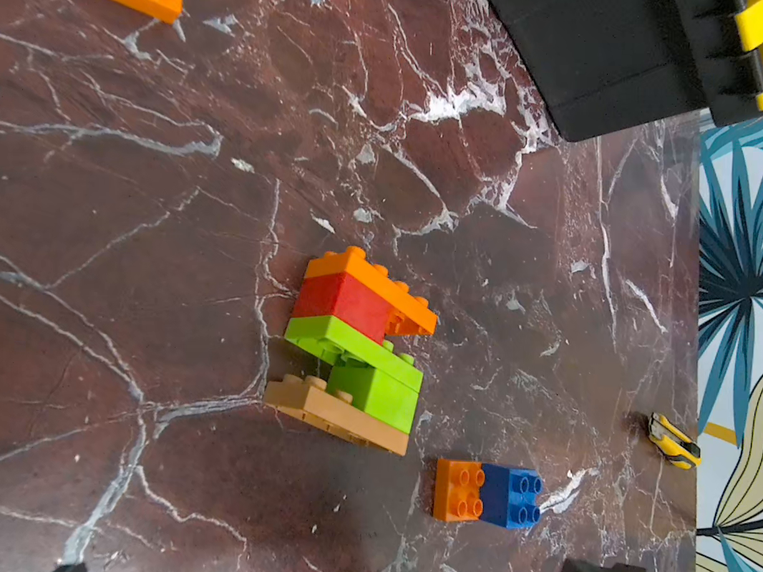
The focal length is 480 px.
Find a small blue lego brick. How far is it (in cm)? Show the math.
Position in the image: (512, 489)
Edges: (480, 494), (535, 499)
Size in pixels = √((535 − 480)² + (499 − 494)²) = 55 px
Actual size ≈ 3.5 cm
Depth = focal length × actual size ÷ size in pixels = 480 × 3.5 ÷ 55 = 30.5 cm
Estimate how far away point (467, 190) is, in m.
0.32
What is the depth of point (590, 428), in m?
0.42
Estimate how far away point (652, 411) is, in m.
0.52
